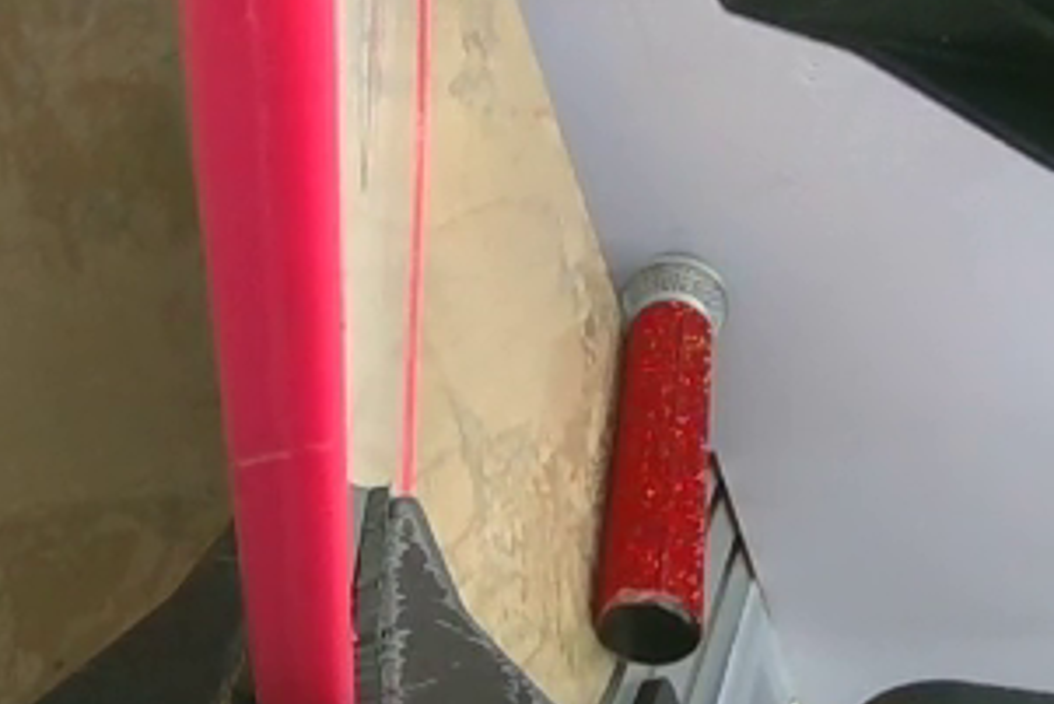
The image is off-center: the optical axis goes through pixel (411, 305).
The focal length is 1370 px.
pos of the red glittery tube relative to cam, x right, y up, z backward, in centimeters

(8.8, -10.7, -50.7)

